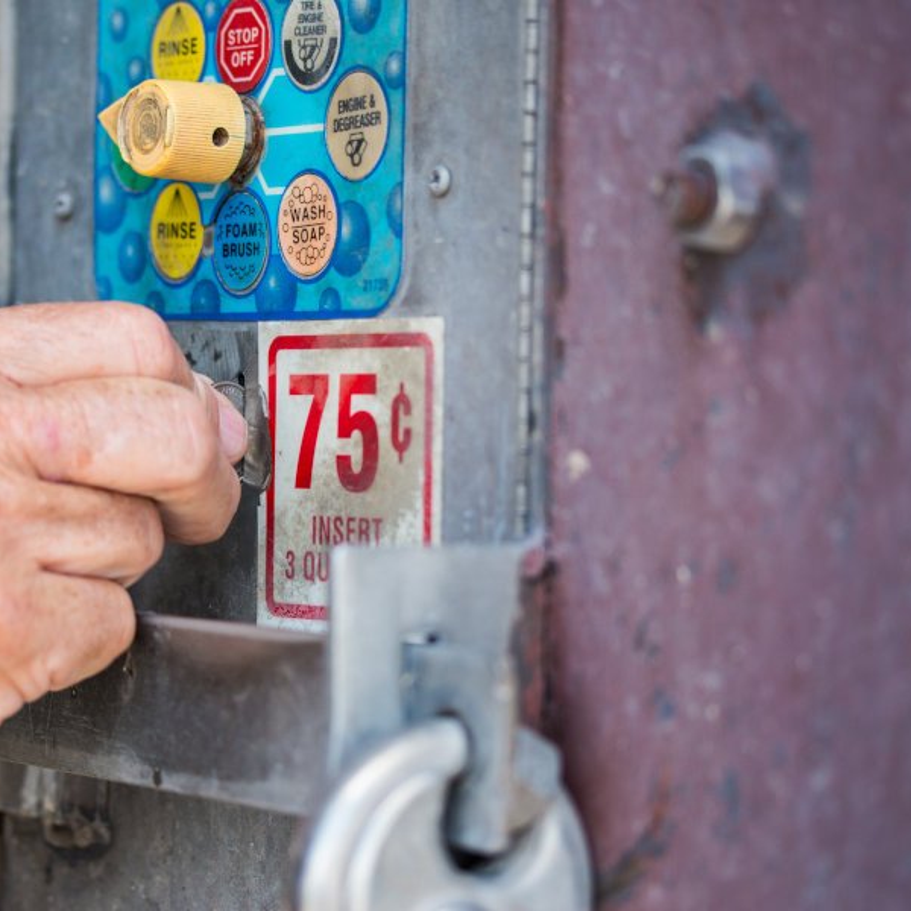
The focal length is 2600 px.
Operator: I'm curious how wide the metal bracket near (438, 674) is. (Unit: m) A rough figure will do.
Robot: ~0.05 meters.
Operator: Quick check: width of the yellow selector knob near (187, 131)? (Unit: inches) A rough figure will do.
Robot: ~1 inch.
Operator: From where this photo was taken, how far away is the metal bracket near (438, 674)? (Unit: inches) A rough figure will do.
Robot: ~24 inches.
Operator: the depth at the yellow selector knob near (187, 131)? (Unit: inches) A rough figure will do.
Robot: ~29 inches.
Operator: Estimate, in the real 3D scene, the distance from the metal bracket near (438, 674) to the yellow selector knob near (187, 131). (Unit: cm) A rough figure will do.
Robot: ~19 centimeters.
